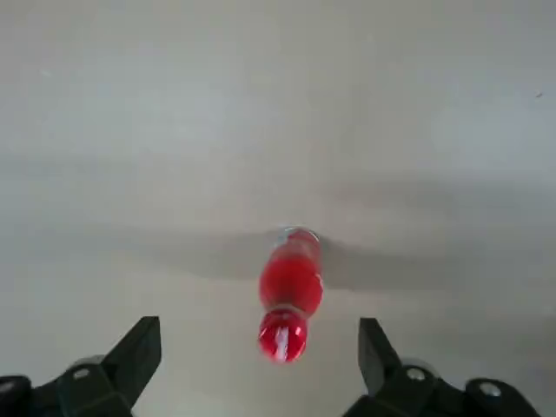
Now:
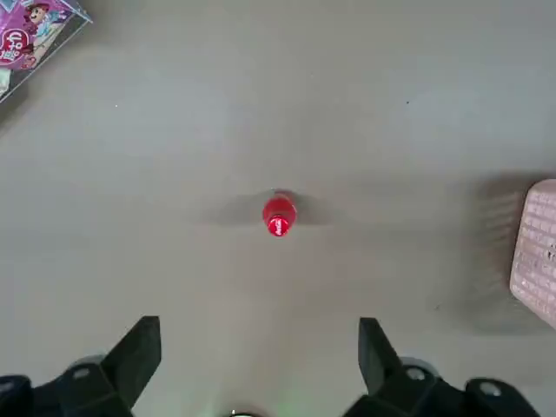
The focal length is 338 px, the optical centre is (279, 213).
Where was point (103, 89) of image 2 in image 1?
[40, 54]
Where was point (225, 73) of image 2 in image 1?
[226, 37]
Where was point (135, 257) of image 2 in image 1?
[77, 308]
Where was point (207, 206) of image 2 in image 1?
[185, 243]
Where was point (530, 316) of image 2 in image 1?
out of view
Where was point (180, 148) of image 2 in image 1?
[149, 153]
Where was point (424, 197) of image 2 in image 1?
[538, 261]
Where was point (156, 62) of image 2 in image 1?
[121, 15]
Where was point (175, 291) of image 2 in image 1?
hidden
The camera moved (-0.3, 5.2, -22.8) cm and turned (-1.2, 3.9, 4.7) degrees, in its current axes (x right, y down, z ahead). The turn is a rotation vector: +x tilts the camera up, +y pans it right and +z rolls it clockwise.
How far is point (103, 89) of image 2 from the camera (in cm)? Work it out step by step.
In image 1: (40, 54)
Lens distortion: small
Corrected for the turn = (40, 54) rotated by (1.2, -3.9, -4.7) degrees = (-13, 59)
Parallax in x = -13 − 103 = -116 px
Pixels from centre = -13 − 279 = -292 px
Depth = (focal length × move right − pixels from centre × move ahead) ÷ parallax = (338 × (-0.3) − (-292) × (-22.8)) ÷ (-116) = (-101.4 − 6657.6) ÷ (-116) = -6759 ÷ (-116) = 58.3 cm
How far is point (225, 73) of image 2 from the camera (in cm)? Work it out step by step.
In image 1: (226, 37)
Lens distortion: small
Corrected for the turn = (226, 37) rotated by (1.2, -3.9, -4.7) degrees = (186, 31)
Parallax in y = 31 − 73 = -42 px
Pixels from centre = 31 − 213 = -182 px
Depth = (focal length × move down − pixels from centre × move ahead) ÷ parallax = (338 × 5.2 − (-182) × (-22.8)) ÷ (-42) = (1757.6 − 4149.6) ÷ (-42) = -2392 ÷ (-42) = 57.0 cm
